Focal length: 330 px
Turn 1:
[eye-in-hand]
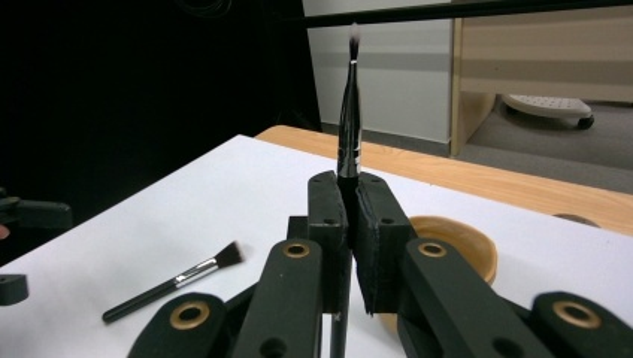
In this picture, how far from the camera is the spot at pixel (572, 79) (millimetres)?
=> approx. 1144 mm
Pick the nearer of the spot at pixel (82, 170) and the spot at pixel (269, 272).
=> the spot at pixel (269, 272)
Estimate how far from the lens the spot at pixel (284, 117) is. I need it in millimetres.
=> approx. 1660 mm
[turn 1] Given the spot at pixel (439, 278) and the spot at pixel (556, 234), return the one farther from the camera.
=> the spot at pixel (556, 234)
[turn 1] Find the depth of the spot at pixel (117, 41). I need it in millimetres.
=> approx. 1110 mm
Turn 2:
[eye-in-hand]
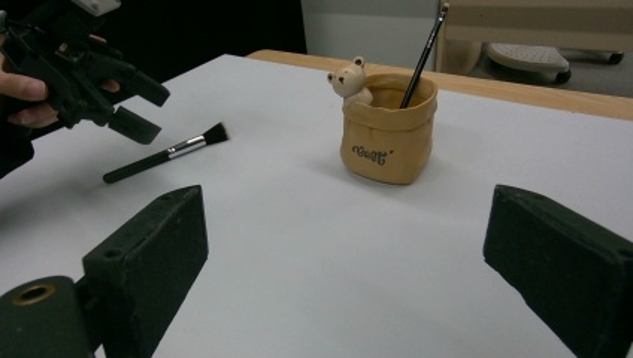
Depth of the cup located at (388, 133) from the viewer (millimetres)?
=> approx. 257 mm
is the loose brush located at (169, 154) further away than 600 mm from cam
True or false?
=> false
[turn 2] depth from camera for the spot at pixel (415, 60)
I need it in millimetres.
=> approx. 1501 mm
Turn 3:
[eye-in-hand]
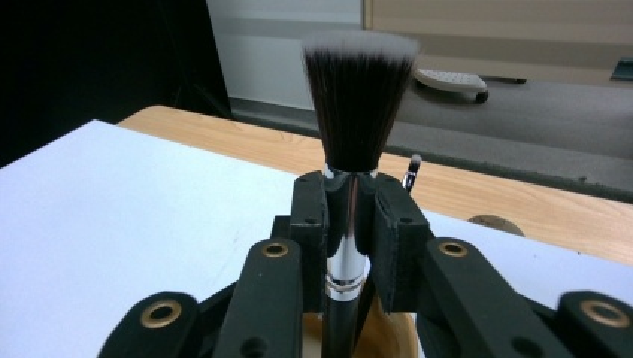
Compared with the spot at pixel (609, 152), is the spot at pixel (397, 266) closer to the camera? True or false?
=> true
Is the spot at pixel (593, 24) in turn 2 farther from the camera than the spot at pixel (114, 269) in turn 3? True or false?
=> true
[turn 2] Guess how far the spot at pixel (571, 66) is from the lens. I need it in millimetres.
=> approx. 1663 mm
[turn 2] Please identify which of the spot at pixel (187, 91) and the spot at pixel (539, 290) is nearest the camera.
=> the spot at pixel (539, 290)
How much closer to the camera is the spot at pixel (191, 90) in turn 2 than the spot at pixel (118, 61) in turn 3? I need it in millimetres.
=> 679 mm
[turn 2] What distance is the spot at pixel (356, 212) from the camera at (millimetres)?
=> approx. 274 mm
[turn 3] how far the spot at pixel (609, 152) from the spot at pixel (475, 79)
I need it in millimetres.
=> approx. 639 mm
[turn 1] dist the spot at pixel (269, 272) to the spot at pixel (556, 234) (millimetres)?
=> approx. 344 mm
